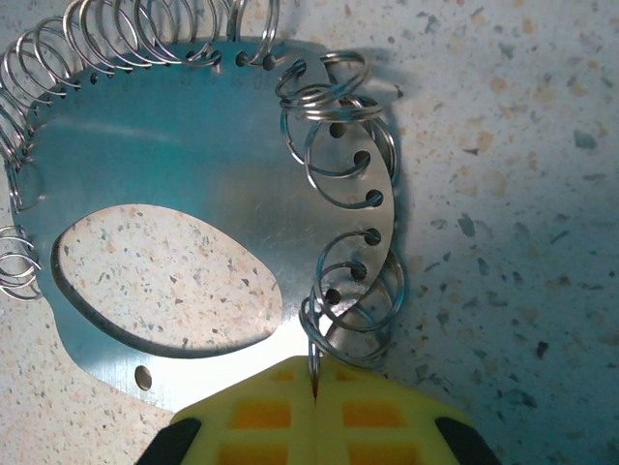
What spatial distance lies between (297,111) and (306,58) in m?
0.014

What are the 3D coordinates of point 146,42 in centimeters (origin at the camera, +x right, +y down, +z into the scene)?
(-5.3, -6.3, 12.1)

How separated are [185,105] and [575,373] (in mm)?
121

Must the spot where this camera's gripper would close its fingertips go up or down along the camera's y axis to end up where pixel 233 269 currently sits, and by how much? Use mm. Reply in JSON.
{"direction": "up", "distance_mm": 24}

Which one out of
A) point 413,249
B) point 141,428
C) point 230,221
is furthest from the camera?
point 141,428

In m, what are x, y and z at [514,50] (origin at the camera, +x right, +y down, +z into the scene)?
(0.041, -0.038, 0.076)

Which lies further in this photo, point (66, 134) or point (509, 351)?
point (66, 134)

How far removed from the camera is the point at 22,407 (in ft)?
0.609

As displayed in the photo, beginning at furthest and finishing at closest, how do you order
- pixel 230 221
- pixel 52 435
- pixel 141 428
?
pixel 52 435
pixel 141 428
pixel 230 221

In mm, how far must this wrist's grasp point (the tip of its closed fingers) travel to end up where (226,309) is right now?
39

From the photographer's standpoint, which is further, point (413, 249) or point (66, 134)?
point (66, 134)

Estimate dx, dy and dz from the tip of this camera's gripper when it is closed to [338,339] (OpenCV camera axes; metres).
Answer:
(0.006, -0.008, 0.007)

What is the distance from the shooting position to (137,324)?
13.9 centimetres

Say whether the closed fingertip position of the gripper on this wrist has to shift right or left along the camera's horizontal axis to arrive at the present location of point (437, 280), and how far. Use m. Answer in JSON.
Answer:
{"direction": "right", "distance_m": 0.028}

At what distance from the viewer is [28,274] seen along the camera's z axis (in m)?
0.170

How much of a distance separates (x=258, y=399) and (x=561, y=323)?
0.062m

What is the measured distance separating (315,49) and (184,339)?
3.89 inches

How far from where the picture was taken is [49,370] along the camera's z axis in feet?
0.562

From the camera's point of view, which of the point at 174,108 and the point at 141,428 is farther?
the point at 141,428

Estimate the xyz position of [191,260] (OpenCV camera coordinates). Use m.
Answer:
(-0.039, 0.008, 0.123)

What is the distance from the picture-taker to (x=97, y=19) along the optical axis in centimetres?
13.6

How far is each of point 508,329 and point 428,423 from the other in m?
0.032

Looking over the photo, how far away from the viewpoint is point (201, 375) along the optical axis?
0.124 metres

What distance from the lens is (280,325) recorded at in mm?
108

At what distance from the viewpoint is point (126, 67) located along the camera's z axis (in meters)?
0.126

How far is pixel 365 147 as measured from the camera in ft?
0.297

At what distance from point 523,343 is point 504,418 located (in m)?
0.018
